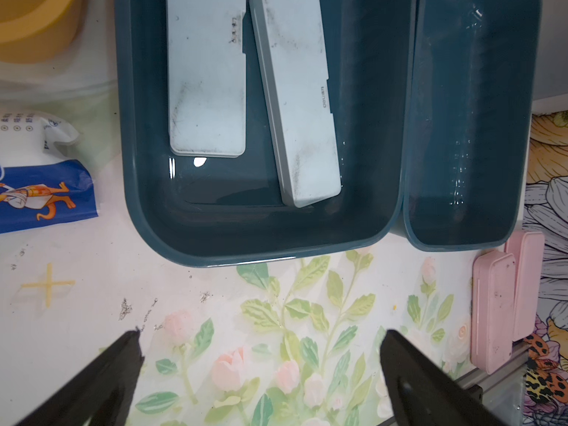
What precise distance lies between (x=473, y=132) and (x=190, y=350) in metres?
0.498

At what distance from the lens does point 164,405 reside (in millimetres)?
233

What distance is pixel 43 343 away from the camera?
0.594ft

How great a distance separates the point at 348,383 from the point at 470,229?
0.270 m

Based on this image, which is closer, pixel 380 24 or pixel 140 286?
pixel 140 286

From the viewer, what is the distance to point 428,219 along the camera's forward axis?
394 millimetres

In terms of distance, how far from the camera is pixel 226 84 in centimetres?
20.1

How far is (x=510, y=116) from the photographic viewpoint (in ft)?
1.273

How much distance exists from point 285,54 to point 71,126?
0.181 meters

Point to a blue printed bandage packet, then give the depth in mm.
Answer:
(1,183), 141 mm

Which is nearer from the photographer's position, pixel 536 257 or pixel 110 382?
pixel 110 382

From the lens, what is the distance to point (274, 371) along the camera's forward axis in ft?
0.956

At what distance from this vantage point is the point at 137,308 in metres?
0.212

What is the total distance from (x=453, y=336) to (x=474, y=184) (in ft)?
0.827

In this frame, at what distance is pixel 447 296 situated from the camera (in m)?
0.452

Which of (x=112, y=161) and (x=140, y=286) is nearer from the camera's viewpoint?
(x=112, y=161)

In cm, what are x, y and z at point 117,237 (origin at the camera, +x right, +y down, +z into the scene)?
(-14.0, 1.9, 19.8)

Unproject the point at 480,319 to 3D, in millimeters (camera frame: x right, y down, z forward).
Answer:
(348, 177, 483)
